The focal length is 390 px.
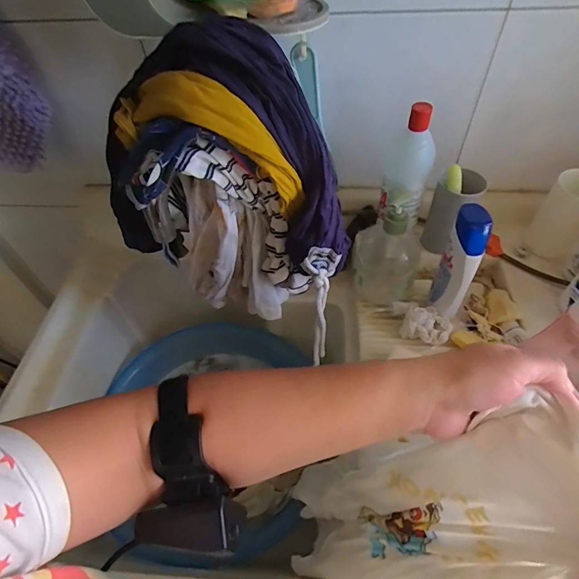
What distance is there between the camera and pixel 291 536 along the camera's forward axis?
51.8cm

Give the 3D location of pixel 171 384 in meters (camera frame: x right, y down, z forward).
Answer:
(-0.089, 0.072, 0.291)

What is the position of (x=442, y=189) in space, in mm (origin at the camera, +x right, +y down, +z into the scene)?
(210, -138, 531)

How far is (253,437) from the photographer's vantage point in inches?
10.08

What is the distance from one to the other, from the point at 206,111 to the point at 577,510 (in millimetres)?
377

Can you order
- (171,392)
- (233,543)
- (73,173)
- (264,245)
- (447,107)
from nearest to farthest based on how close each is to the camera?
(233,543)
(171,392)
(264,245)
(447,107)
(73,173)

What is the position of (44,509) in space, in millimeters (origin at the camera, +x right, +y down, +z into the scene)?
(-130, 117, 205)

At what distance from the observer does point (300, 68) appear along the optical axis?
0.48 meters

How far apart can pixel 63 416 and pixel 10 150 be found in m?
0.45

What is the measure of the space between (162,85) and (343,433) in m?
0.30

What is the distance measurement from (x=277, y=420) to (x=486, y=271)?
18.97 inches

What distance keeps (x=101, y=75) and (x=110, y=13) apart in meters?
0.15

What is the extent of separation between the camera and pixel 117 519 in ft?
0.86

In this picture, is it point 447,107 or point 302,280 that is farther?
point 447,107

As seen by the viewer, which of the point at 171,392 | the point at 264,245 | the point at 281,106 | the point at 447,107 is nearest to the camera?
the point at 171,392

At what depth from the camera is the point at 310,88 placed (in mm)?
498

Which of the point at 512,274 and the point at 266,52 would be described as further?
the point at 512,274

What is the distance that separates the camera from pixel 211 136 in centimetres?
30.4

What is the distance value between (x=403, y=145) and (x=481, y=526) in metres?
0.41

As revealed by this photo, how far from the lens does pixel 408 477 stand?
338 millimetres

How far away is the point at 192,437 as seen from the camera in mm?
260

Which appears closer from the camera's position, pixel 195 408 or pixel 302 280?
pixel 195 408

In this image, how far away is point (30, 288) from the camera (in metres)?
0.91
